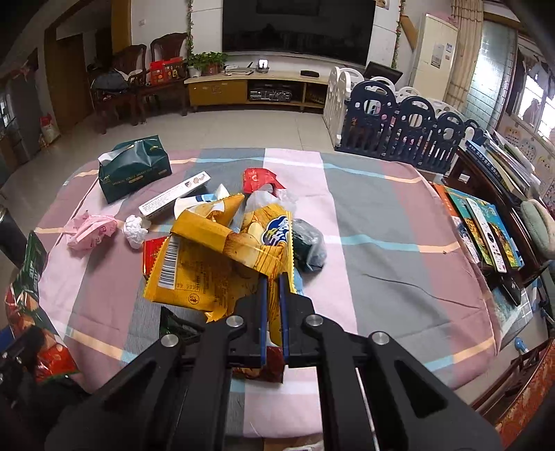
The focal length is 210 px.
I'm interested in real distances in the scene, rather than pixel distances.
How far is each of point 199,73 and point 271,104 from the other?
870 mm

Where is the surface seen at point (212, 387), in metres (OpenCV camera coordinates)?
(-0.017, 0.045, 0.045)

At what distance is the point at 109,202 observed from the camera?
1.100 feet

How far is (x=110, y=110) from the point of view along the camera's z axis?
1863mm

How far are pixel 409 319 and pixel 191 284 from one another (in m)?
0.27

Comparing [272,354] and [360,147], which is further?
[360,147]

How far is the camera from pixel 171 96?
1952 mm

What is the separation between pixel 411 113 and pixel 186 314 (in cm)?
169.5

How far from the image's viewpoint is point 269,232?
0.482 ft

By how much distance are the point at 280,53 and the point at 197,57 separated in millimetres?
902

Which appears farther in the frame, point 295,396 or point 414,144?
point 414,144

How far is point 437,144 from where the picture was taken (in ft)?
4.19

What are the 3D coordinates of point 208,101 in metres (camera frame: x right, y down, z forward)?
(-0.691, -1.281, 1.872)

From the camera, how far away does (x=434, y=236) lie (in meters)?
0.33

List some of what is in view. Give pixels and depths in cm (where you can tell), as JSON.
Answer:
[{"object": "books", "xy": [502, 227]}, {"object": "table", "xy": [382, 278], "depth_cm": 26.8}]

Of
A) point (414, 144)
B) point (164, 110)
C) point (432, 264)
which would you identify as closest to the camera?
point (432, 264)

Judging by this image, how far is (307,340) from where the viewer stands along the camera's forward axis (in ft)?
0.23

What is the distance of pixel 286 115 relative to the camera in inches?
76.45
